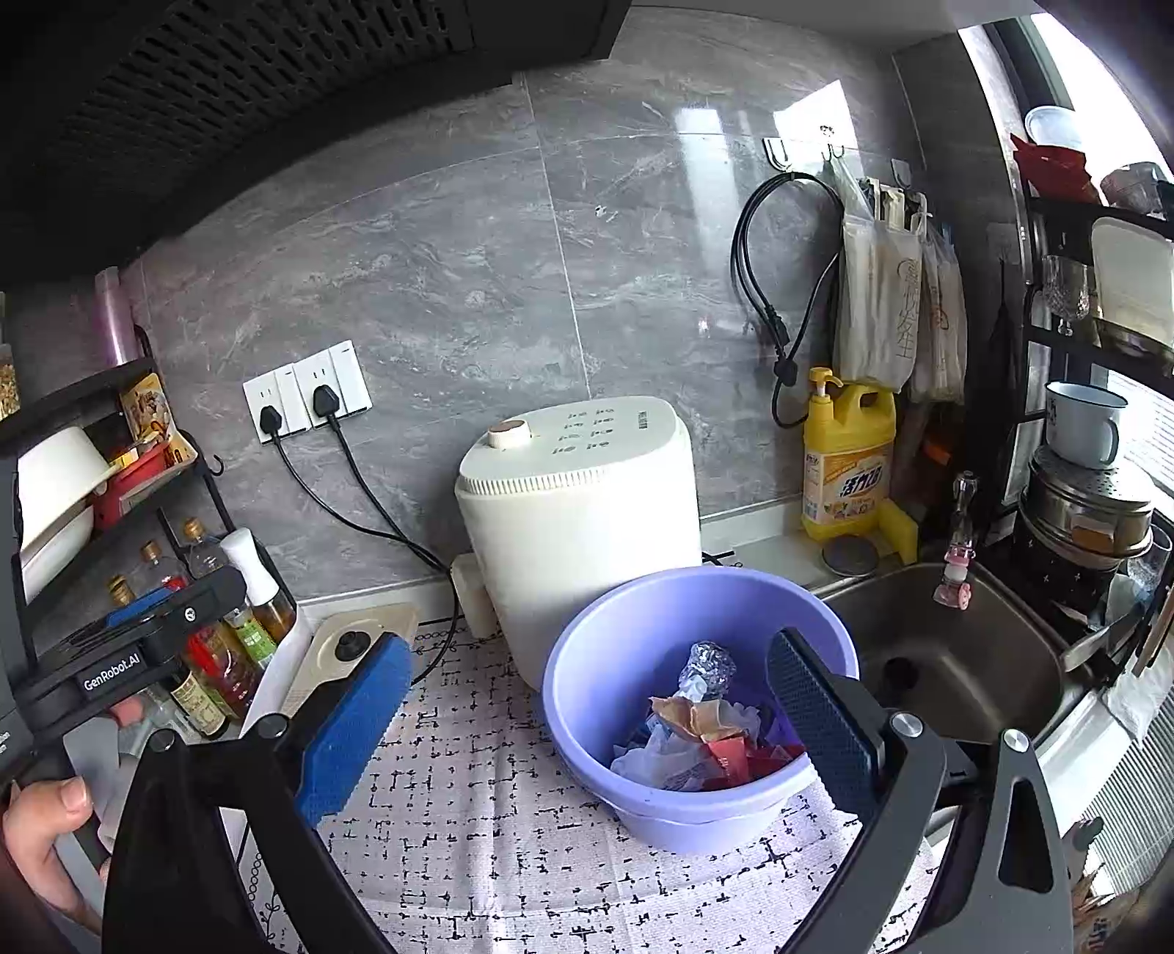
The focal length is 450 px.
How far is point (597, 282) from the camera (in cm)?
47.1
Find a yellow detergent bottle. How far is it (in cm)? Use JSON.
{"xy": [845, 439], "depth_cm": 50.2}
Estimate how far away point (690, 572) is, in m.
0.337
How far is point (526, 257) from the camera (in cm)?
44.9
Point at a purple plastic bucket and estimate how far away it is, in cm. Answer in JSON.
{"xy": [621, 654], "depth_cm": 34.0}
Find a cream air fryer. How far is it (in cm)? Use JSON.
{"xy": [577, 501], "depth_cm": 32.1}
